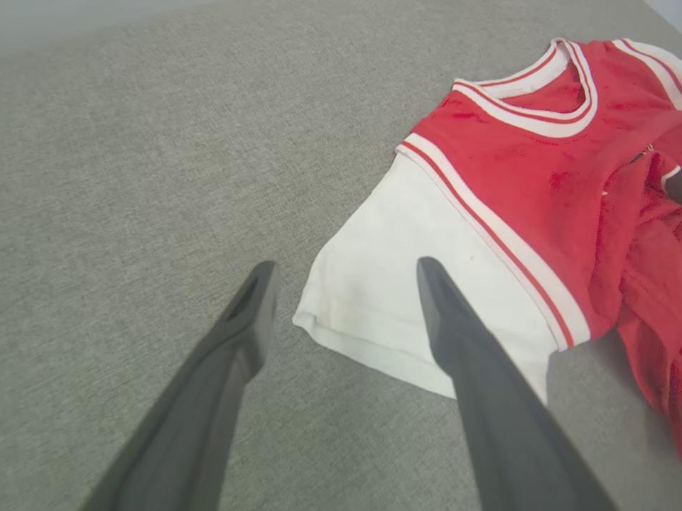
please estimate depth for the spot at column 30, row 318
160 mm.
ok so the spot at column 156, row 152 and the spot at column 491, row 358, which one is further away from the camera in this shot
The spot at column 156, row 152.
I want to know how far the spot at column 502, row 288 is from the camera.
192 mm.
